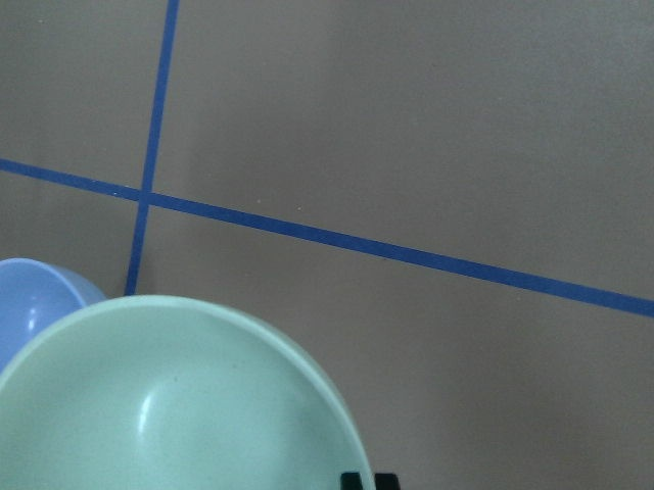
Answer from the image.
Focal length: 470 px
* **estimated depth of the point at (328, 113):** 0.336 meters
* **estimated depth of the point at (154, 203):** 0.377 meters
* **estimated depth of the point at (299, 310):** 0.346 meters
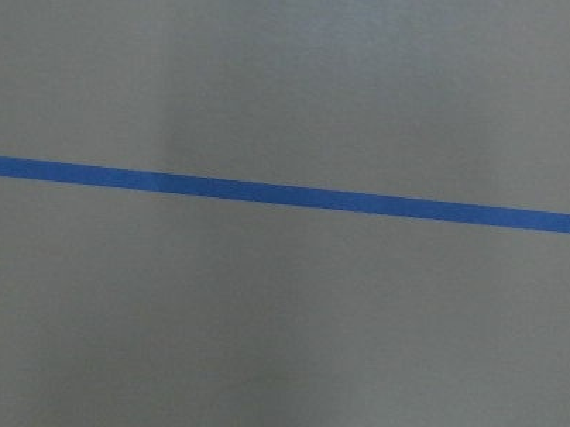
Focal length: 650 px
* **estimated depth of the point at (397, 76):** 0.336 meters
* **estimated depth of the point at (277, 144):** 0.337 meters
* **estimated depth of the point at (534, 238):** 0.328 meters
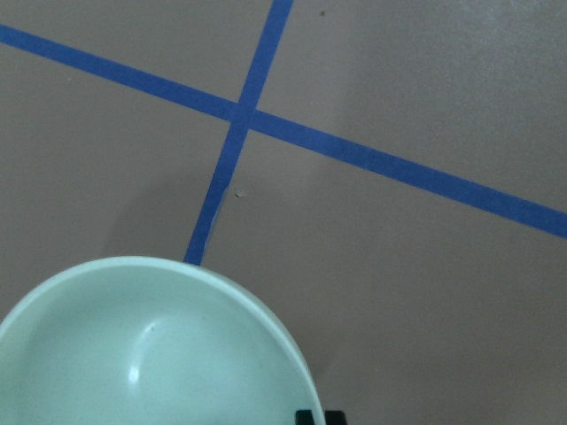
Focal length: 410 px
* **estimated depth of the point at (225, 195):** 0.208 meters
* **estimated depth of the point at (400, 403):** 0.191 meters
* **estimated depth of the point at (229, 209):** 0.207 meters
